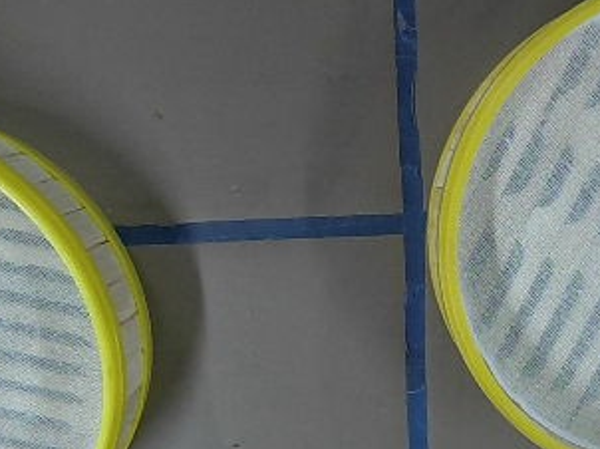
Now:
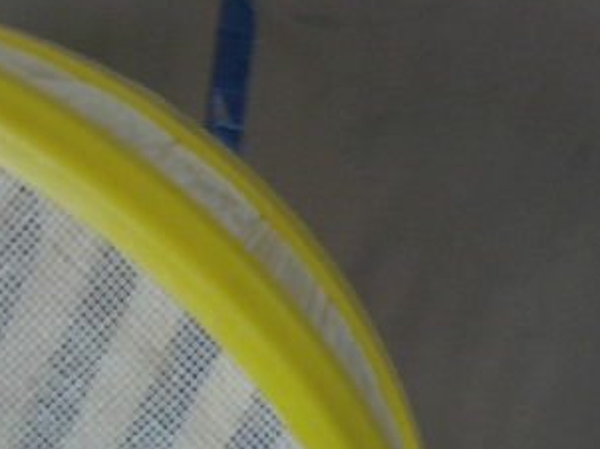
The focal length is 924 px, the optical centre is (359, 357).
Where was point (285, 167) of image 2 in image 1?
[446, 47]
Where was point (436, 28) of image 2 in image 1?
out of view
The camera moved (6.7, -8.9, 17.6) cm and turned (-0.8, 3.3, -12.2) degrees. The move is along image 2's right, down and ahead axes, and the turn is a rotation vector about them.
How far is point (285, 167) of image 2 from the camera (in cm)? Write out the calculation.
Match in image 1: (446, 47)
Lens distortion: small
Corrected for the turn = (446, 47) rotated by (0.8, -3.3, 12.2) degrees = (458, 54)
Parallax in x = 458 - 285 = 173 px
Pixels from centre = 458 - 359 = 99 px
Depth = (focal length × move right - pixels from centre × move ahead) / parallax = (924 × 6.7 - 99 × 17.6) / 173 = (6190.8 - 1742.4) / 173 = 4448.4 / 173 = 25.7 cm
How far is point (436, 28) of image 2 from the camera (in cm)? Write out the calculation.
Match in image 1: out of view, so can't triangulate
Depth by eye ≈ 24.6 cm
